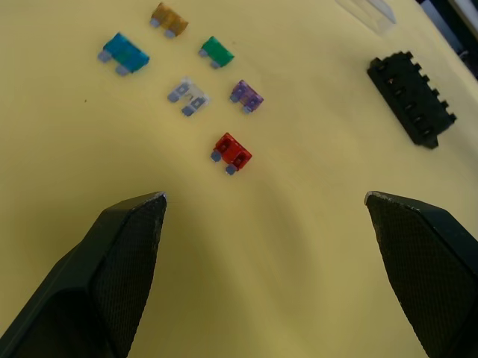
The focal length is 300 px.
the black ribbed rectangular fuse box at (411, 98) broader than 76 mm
no
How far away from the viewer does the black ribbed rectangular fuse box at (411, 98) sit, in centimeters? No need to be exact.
28 cm
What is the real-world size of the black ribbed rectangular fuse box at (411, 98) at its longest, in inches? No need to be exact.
4 in
